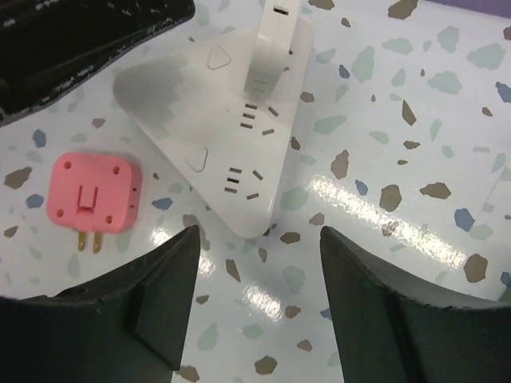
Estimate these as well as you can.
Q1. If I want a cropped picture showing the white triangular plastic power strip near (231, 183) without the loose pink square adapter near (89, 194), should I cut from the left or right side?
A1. Left

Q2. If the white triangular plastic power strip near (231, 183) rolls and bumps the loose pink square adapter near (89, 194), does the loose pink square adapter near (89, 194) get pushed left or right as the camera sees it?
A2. Left

